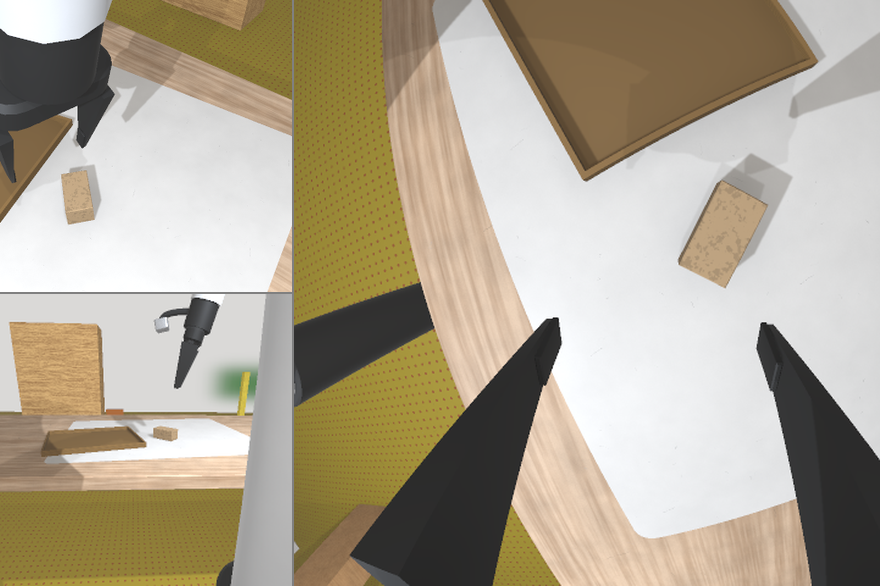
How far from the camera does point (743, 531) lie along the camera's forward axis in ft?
0.992

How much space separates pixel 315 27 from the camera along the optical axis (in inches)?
39.36

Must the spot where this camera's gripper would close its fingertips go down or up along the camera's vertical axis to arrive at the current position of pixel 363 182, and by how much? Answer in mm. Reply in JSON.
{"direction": "up", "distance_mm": 348}

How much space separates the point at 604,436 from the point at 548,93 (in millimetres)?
271

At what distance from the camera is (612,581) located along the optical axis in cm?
34.7

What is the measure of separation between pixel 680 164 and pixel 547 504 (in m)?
0.322

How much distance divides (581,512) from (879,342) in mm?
306

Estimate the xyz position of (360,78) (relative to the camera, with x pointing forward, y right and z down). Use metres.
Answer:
(0.991, -0.769, -0.674)

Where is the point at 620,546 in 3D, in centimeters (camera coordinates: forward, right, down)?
(33.2, 2.3, 25.4)

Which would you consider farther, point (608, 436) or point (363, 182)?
point (363, 182)

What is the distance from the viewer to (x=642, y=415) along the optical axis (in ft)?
0.968

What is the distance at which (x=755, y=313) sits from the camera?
0.857ft

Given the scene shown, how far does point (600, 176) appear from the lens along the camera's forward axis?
0.266 meters

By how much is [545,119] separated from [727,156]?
0.133 meters

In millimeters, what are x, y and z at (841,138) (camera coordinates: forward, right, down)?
(222, 180, -115)

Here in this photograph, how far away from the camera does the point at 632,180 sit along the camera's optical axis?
261 mm

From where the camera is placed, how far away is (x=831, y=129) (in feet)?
0.731

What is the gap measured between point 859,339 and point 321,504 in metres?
2.287

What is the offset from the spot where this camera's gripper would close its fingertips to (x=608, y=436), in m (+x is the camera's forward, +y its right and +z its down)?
(0.173, -0.010, 0.104)

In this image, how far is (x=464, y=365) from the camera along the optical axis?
320mm

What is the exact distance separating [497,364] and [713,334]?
174 mm
